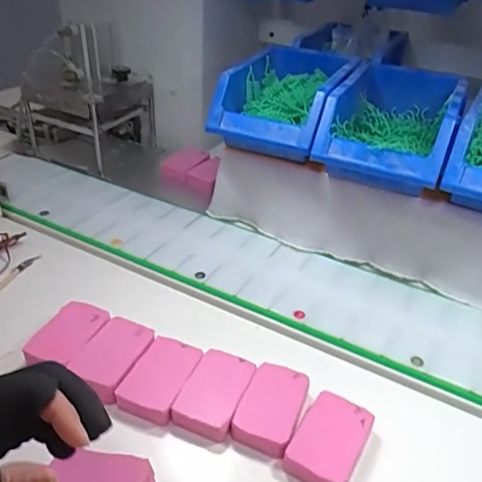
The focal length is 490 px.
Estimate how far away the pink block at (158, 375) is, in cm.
40.8
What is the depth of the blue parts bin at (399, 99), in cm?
54.3
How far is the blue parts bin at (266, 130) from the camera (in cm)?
59.8
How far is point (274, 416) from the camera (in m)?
0.381
